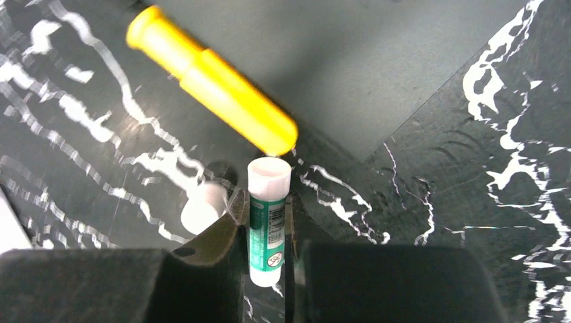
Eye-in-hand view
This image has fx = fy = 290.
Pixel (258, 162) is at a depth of 13.3 centimetres.
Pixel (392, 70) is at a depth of 10.7 centimetres.
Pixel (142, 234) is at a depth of 18.7 centimetres.
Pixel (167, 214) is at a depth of 17.8 centimetres.
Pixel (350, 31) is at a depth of 10.2 centimetres.
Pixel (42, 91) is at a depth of 14.6 centimetres.
